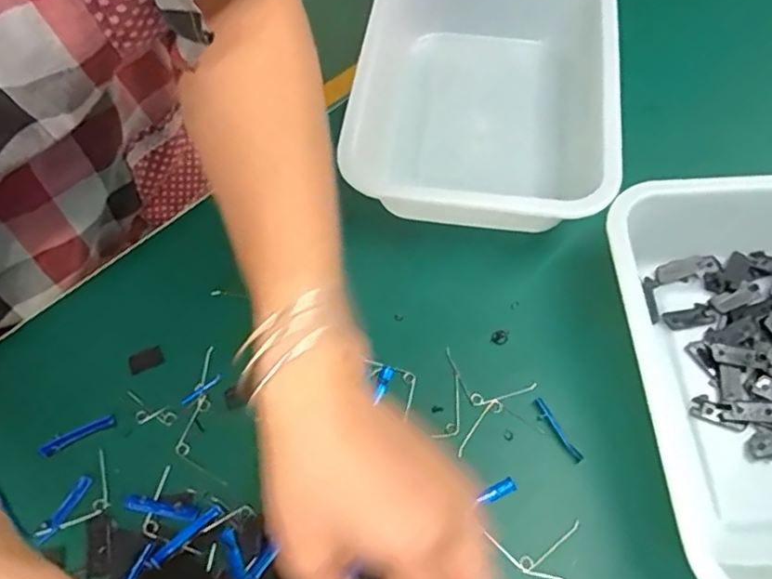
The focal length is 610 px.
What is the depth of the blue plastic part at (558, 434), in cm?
37.2
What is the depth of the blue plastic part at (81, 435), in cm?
37.4
